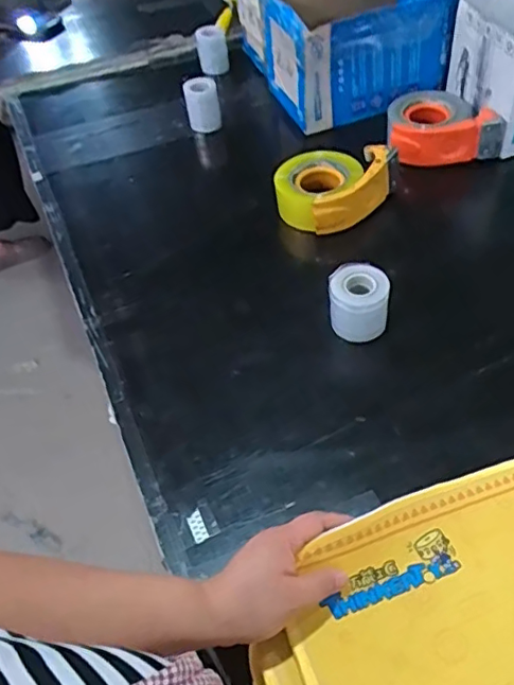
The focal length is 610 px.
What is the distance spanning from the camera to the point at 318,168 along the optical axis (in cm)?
88.1

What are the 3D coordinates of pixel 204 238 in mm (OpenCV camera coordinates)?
(-74, -148, 912)

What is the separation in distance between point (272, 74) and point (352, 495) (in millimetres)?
779

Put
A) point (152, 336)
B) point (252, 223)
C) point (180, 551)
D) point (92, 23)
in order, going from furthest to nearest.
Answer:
point (92, 23) > point (252, 223) > point (152, 336) > point (180, 551)

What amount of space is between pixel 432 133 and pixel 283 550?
70.2 centimetres

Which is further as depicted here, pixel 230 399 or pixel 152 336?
pixel 152 336

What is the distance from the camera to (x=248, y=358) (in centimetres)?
73.0

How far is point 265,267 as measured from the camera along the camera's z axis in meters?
0.813

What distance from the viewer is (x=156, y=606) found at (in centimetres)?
44.0

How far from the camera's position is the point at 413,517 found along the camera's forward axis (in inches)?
20.15

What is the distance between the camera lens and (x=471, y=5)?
0.929 meters

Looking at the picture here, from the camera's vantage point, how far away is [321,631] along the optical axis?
1.542ft

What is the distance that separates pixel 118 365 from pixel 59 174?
413 millimetres

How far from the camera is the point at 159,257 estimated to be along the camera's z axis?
885 mm

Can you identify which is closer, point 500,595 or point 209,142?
point 500,595

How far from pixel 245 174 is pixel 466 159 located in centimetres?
34.7

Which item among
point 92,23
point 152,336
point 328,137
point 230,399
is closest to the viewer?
point 230,399

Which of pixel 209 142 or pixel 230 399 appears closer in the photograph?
pixel 230 399

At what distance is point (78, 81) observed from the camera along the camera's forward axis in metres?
1.177

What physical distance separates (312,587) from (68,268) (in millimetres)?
560

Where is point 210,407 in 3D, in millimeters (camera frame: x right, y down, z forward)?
(-51, 74, 686)

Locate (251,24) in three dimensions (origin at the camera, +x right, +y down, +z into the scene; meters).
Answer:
(-0.004, -0.544, 1.124)

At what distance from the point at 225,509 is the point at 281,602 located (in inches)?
6.48
